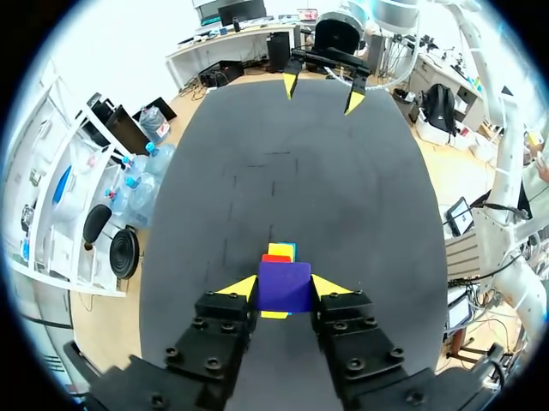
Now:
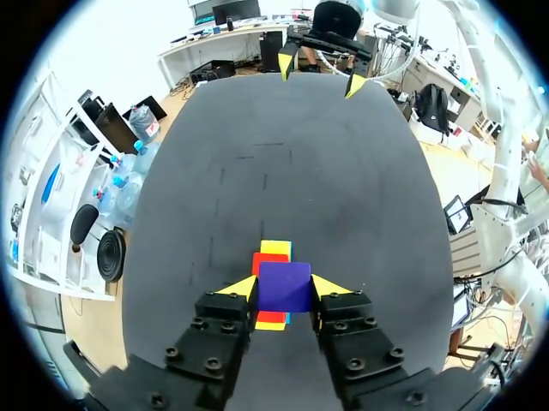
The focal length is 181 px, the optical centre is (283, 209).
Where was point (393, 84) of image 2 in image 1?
[400, 83]
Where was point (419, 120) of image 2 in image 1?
[426, 120]
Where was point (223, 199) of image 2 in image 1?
[235, 204]
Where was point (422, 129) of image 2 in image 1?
[429, 130]
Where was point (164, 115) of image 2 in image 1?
[174, 115]
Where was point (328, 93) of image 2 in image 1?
[331, 101]
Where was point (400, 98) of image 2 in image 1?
[407, 99]
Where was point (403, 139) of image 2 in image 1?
[405, 146]
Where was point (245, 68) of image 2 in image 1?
[253, 68]
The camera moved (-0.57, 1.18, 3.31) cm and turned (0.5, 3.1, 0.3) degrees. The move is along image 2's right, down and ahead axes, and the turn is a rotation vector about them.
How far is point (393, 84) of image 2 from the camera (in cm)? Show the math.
In image 1: (400, 83)
Lens distortion: too large to triangulate
Depth by eye ≈ 183.2 cm
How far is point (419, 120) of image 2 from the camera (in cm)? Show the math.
In image 1: (426, 120)
Lens distortion: too large to triangulate
Depth by eye ≈ 120.9 cm
